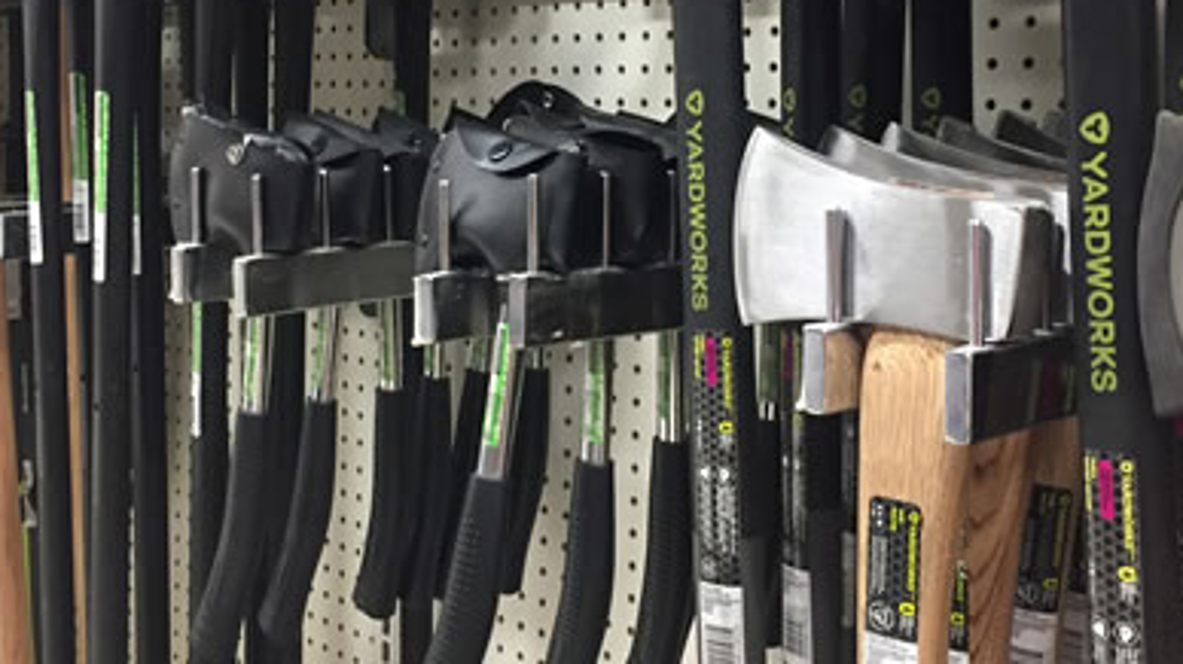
Q1. How far away from the viewer does the steel axe blade seen at (879, 248) sit? [m] Use a full sentence.
A1. Seen from the camera, the steel axe blade seen at (879, 248) lies at a depth of 1.25 metres.

Q2. what is distance between the surface at (474, 172) and the black foam grip seen at (663, 586)
[m] Use a full sentence.
A2. The surface at (474, 172) and the black foam grip seen at (663, 586) are 0.31 metres apart.

Q3. Pick the nearer of the surface at (1004, 296) and the black foam grip seen at (663, 586). Use a full sentence.
A3. Comparing how far the surface at (1004, 296) and the black foam grip seen at (663, 586) are from the camera, the nearer is the surface at (1004, 296).

Q4. At what distance from the camera does the white price label seen at (724, 638) appear? [m] Use a full sentence.
A4. The range from the camera to the white price label seen at (724, 638) is 1.38 metres.

Q5. Say how far the white price label seen at (724, 638) is from the steel axe blade seen at (879, 248). [m] Use a full sentence.
A5. The distance separating the white price label seen at (724, 638) and the steel axe blade seen at (879, 248) is roughly 0.28 metres.

Q6. Find the distance between the surface at (474, 172) and the camera. [m] Use a full sentence.
A6. Looking through the camera, the surface at (474, 172) is about 1.52 metres away.

Q7. What distance is the surface at (730, 406) from the camera at? [m] Use a full sentence.
A7. Measured from the camera, the surface at (730, 406) is 1.37 metres away.

Q8. Estimate the distance between the camera and the surface at (821, 275). [m] Use a full sentence.
A8. The surface at (821, 275) sits 1.27 metres from the camera.

